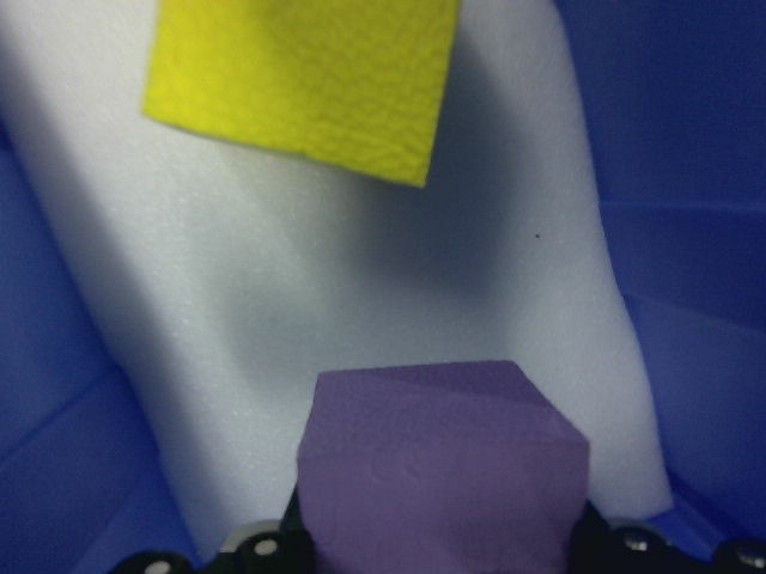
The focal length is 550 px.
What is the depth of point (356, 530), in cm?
11.6
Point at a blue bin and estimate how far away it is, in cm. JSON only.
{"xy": [672, 72], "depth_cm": 14.2}
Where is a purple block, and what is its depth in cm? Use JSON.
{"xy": [445, 469], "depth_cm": 11.4}
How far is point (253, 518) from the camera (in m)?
0.203
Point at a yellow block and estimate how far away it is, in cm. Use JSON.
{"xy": [330, 80], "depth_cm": 11.1}
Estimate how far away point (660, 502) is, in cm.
21.4
